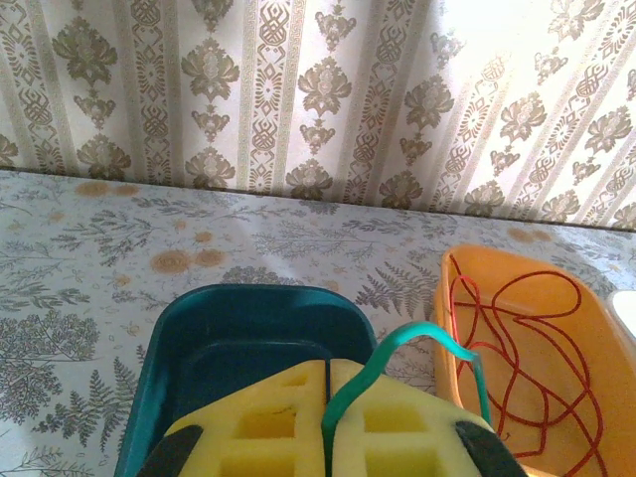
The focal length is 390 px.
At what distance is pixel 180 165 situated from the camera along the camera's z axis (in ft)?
1.768

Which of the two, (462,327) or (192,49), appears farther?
(192,49)

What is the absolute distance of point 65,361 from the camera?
1.022 feet

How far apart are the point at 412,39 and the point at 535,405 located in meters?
0.418

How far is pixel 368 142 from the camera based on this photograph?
1.773 ft

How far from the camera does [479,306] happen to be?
16.81 inches

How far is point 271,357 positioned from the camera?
1.118ft

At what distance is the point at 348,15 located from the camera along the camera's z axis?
1.455 feet

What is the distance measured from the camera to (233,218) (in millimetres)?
504

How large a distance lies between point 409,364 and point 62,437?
284mm

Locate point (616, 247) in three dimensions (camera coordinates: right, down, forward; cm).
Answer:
(47.1, 1.4, 61.1)

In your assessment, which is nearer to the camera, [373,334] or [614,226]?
[373,334]

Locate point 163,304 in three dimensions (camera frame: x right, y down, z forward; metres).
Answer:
(-0.153, 0.063, 0.374)

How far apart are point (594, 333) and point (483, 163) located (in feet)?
0.956

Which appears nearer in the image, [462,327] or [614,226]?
[462,327]

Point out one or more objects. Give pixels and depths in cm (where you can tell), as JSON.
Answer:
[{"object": "green cable", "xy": [397, 343]}, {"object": "red cable", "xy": [516, 339]}, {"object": "teal bin", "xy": [248, 298], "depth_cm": 32.4}]

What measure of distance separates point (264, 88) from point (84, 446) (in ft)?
1.346

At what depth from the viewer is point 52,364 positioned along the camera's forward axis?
0.307 metres
